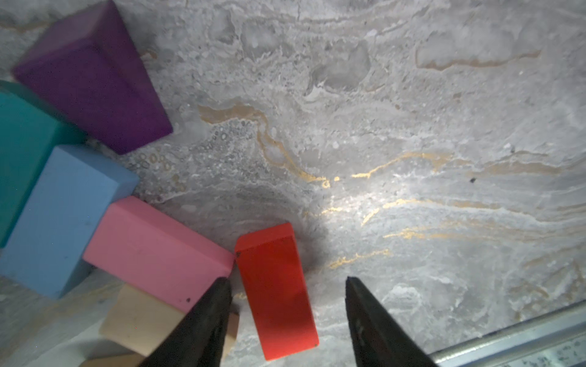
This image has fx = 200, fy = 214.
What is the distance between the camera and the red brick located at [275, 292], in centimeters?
Depth: 10.1 cm.
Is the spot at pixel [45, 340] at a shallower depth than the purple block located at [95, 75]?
Nope
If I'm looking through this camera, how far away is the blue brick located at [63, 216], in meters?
Roughly 0.088 m from the viewpoint.
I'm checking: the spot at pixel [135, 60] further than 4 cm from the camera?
Yep
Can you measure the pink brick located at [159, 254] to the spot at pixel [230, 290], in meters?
I get 0.037 m.
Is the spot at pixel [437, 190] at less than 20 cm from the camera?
Yep
